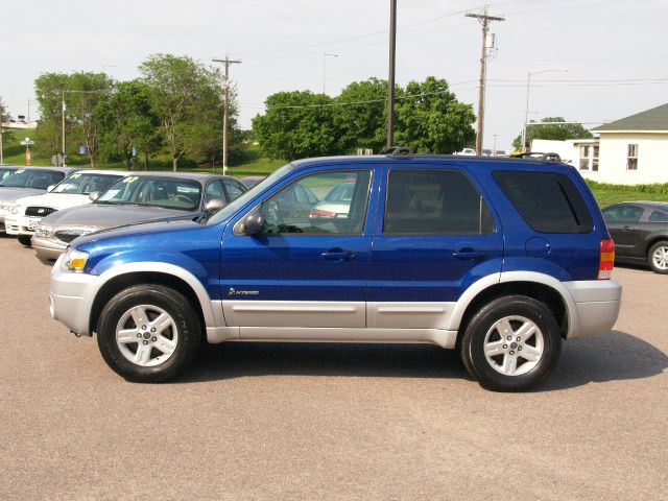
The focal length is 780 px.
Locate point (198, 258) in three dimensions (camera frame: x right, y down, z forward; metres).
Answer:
(-1.07, 0.06, 6.16)

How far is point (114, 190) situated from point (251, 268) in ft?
23.9

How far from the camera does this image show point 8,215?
1593 cm

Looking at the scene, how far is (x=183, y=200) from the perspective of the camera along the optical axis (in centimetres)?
1205

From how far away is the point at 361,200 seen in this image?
631 cm

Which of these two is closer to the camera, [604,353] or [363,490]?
[363,490]

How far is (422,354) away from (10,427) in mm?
3871

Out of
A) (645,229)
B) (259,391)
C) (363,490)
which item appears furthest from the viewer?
(645,229)

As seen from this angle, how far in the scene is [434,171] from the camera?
6.42 m

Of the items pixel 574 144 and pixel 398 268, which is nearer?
pixel 398 268

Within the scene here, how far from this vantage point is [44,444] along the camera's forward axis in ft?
15.8

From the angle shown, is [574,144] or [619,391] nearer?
[619,391]

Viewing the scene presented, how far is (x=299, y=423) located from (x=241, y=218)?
69.6 inches

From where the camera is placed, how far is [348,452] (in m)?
4.81

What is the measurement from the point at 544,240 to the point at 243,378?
271 centimetres

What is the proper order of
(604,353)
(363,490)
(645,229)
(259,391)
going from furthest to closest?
(645,229)
(604,353)
(259,391)
(363,490)

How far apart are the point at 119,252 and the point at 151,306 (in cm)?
50

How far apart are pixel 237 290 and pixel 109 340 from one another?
109 centimetres

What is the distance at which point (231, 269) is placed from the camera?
6160 mm

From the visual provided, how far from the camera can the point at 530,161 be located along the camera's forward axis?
21.7ft

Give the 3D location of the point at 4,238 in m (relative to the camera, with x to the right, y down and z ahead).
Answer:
(-7.68, -0.28, 18.14)

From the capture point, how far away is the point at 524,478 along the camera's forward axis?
14.7ft

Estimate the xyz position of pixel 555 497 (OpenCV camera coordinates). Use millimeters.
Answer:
(1207, 1343, 4234)
